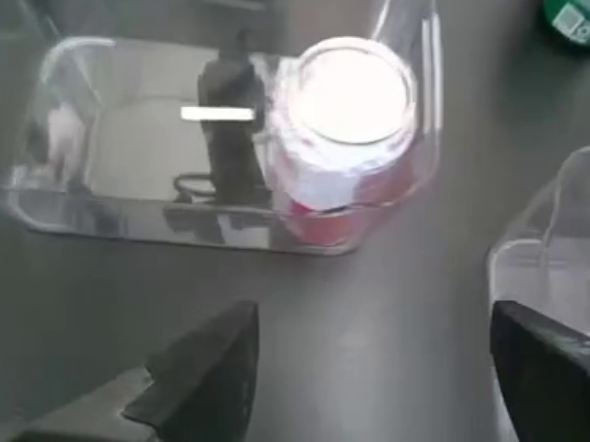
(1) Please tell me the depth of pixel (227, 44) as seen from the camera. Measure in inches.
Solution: Estimated at 15.0 inches.
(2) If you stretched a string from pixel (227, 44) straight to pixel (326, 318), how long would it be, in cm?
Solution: About 21.3 centimetres, straight-line.
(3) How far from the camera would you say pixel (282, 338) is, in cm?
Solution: About 30.8 centimetres from the camera.
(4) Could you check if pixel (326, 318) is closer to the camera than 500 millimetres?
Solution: Yes.
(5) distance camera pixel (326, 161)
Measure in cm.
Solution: Looks like 22.3 centimetres.
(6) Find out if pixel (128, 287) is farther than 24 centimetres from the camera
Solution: Yes.
